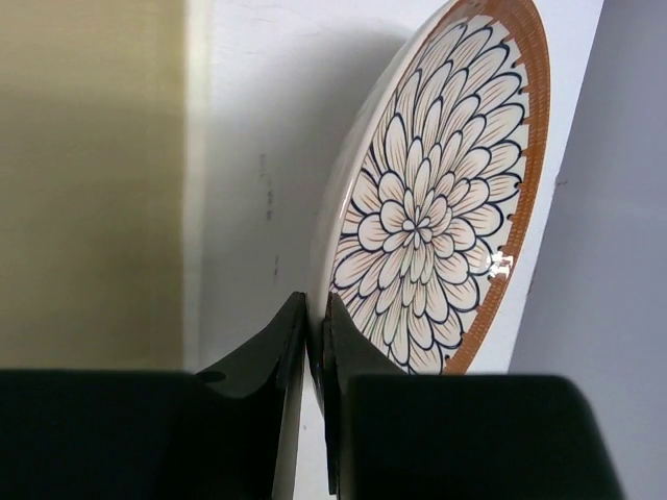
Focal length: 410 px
(1) distance the spot at (640,264) and the spot at (493,181)
[A] 4.6 cm
[B] 2.2 cm
[C] 9.7 cm
[D] 20.3 cm
Solution: [D] 20.3 cm
(2) If you measured straight from the spot at (271,165) to the spot at (380,278) with a ruler, what would you get?
[A] 7.6 cm
[B] 5.0 cm
Solution: [A] 7.6 cm
(3) what depth is the spot at (307,63) at
[A] 19.4 cm
[B] 10.4 cm
Solution: [A] 19.4 cm
(4) the depth at the spot at (170,150)?
[A] 44.9 cm
[B] 27.6 cm
[C] 16.9 cm
[D] 10.4 cm
Solution: [C] 16.9 cm
